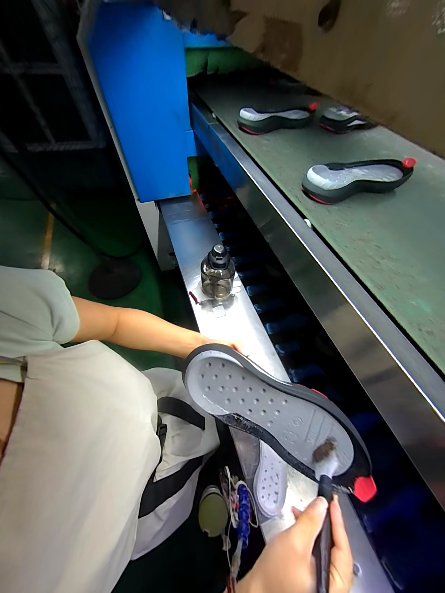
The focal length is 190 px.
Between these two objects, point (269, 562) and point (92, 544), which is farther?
point (269, 562)

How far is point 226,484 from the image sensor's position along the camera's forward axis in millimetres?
513

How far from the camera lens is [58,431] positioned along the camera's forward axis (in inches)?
5.79

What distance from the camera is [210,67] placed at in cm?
35.5

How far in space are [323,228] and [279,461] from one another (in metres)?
0.566

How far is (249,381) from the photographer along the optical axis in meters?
0.285

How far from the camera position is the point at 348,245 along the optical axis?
358mm

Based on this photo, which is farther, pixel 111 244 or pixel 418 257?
pixel 111 244

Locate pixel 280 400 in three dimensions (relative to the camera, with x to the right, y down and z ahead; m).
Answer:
(0.086, 0.155, 0.283)

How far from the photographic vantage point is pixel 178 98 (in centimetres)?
42.9

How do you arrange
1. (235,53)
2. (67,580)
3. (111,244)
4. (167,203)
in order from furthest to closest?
(111,244) > (167,203) > (235,53) > (67,580)

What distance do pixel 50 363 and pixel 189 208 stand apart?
0.770 metres

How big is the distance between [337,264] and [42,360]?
41.2 centimetres

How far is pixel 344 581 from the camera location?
17.5 centimetres

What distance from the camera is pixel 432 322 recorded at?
11.26 inches

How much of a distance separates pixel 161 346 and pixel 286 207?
1.199ft

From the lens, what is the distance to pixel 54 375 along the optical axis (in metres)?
0.164

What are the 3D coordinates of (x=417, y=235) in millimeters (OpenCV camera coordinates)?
(382, -119, 374)

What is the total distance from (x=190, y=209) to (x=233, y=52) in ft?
1.675

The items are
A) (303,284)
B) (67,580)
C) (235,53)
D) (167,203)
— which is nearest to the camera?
(67,580)

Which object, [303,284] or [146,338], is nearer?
[146,338]

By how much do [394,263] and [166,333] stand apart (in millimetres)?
426

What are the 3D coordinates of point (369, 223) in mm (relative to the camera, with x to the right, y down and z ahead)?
(294, -147, 383)
